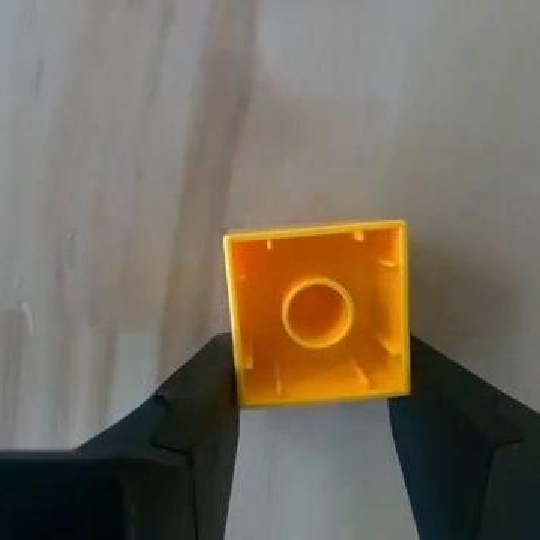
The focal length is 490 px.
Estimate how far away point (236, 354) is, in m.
0.084
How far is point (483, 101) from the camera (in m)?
0.109
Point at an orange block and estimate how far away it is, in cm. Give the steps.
Location: (315, 276)
Opposite edges: (314, 227), (327, 400)
Span in pixels = √((327 − 314)² + (400 − 227)²) = 173 px
Real span ≈ 3.0 cm
Depth = focal length × real span / span in pixels = 490 × 3.0 / 173 = 8.5 cm
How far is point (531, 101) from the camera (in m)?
0.110
